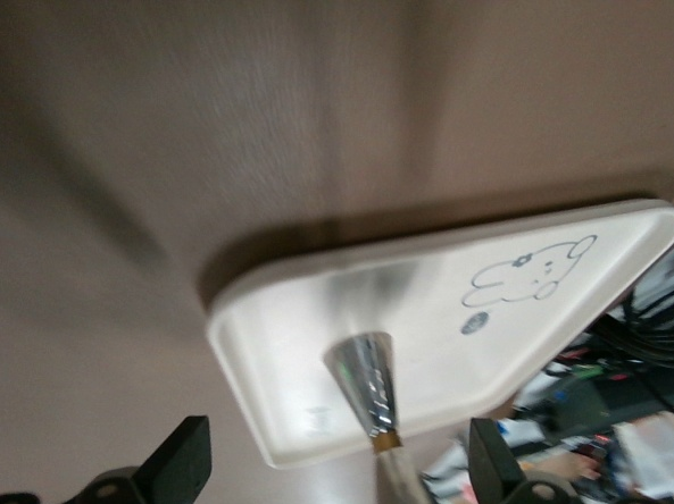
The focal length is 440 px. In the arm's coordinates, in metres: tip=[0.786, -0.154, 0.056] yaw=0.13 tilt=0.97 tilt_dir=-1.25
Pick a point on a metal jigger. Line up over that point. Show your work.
Metal jigger: at (359, 362)
Spot straight below the gripper: (305, 311)
Offset right in the image ~ 0.018 m
Offset up in the image ~ -0.046 m
Image right, in the arm's axes = (cos(yaw), sin(yaw)) = (cos(0.13), sin(0.13)) = (0.992, 0.130)
Image up, in the arm's axes = (-sin(yaw), cos(yaw)) = (-0.130, 0.992)
Move = offset right * image right + offset up * image up = 0.018 * (0.992, 0.130) + (-0.046) * (-0.130, 0.992) = (0.024, -0.043) m
Goal = tip + move = (0.786, -0.154) + (0.024, -0.043) = (0.810, -0.197) m
Length of the move = sqrt(0.024**2 + (-0.043)**2) = 0.049 m
Lined up before the move (within 0.02 m)? 0.049 >= 0.02, so no
